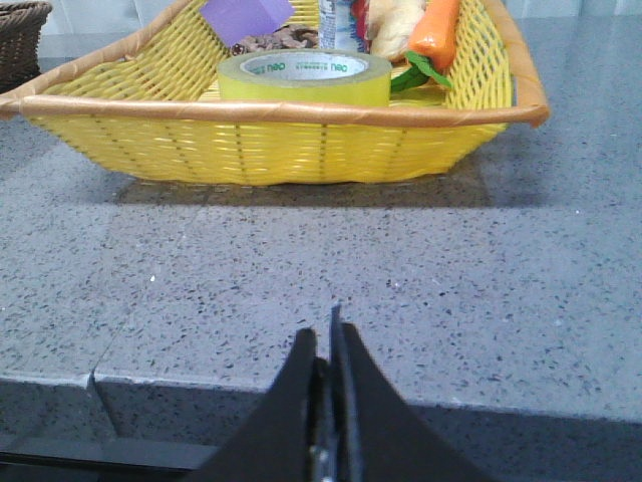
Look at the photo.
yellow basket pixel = (282, 141)
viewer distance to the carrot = 16.4 in
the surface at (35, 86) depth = 11.8 in
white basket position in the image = Can't see any white basket
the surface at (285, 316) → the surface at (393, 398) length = 5.2 in
